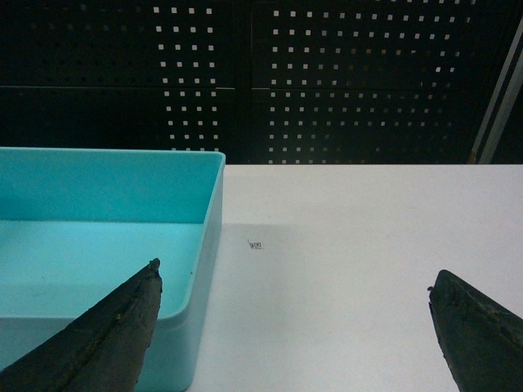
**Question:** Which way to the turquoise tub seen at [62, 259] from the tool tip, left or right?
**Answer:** Left.

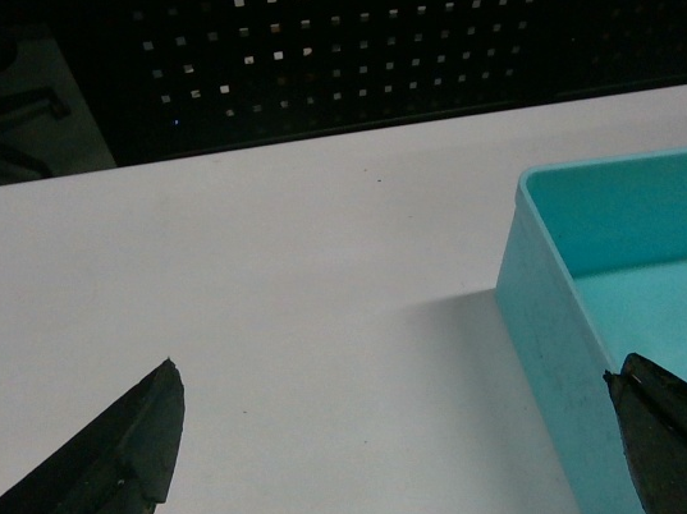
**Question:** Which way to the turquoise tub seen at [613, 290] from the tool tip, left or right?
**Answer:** Right.

